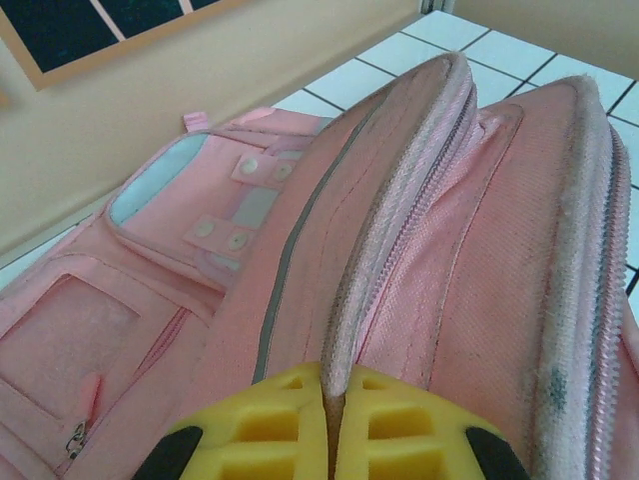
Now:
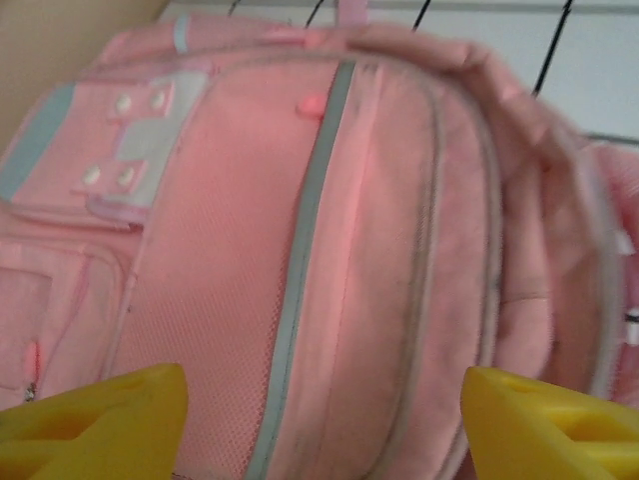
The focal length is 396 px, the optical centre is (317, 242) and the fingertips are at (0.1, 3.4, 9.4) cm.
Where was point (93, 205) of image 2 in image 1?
[199, 259]
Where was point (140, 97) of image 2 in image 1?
[267, 164]
